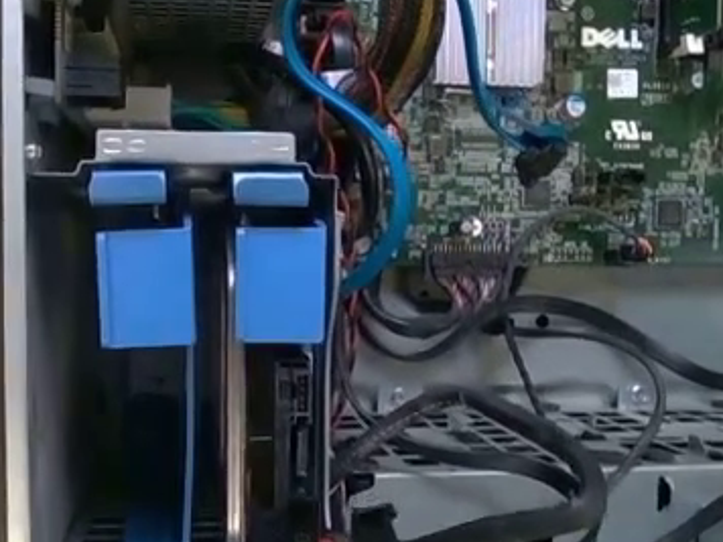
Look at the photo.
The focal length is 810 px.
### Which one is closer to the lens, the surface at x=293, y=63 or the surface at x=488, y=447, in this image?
the surface at x=293, y=63

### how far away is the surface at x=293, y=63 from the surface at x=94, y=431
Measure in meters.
0.167 m

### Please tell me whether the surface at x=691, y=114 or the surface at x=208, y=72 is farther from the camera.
the surface at x=691, y=114

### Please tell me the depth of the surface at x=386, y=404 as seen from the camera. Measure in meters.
0.338 m

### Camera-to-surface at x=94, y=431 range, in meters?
0.300 m

